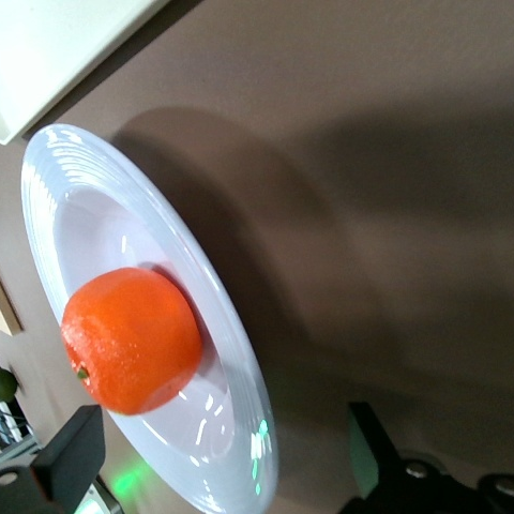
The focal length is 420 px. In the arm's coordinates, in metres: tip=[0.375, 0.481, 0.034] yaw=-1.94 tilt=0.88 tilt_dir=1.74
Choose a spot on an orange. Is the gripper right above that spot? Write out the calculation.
Orange: pixel (131, 337)
Going straight down, the gripper lands at: (235, 402)
Offset right in the picture ≈ -0.053 m
Offset up in the picture ≈ 0.012 m
Picture right, in the arm's axes = (cos(yaw), sin(yaw)) = (cos(-1.94), sin(-1.94)) = (-0.361, -0.933)
Picture up, in the arm's axes = (-sin(yaw), cos(yaw)) = (0.933, -0.361)
Move = offset right * picture right + offset up * picture up = -0.053 * (-0.361, -0.933) + 0.012 * (0.933, -0.361) = (0.030, 0.045) m
Target = tip + move = (0.375, 0.481) + (0.030, 0.045) = (0.405, 0.526) m
Distance to move = sqrt(0.030^2 + 0.045^2) = 0.054 m
Lined up (within 0.02 m)? 0.054 >= 0.02, so no
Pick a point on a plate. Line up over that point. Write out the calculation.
Plate: pixel (97, 218)
Going straight down, the gripper lands at: (235, 402)
Offset right in the picture ≈ -0.122 m
Offset up in the picture ≈ 0.040 m
Picture right, in the arm's axes = (cos(yaw), sin(yaw)) = (cos(-1.94), sin(-1.94)) = (-0.361, -0.933)
Picture up, in the arm's axes = (-sin(yaw), cos(yaw)) = (0.933, -0.361)
Move = offset right * picture right + offset up * picture up = -0.122 * (-0.361, -0.933) + 0.040 * (0.933, -0.361) = (0.081, 0.099) m
Target = tip + move = (0.375, 0.481) + (0.081, 0.099) = (0.456, 0.580) m
Distance to move = sqrt(0.081^2 + 0.099^2) = 0.128 m
Lined up before the move (within 0.02 m)? 0.128 >= 0.02, so no
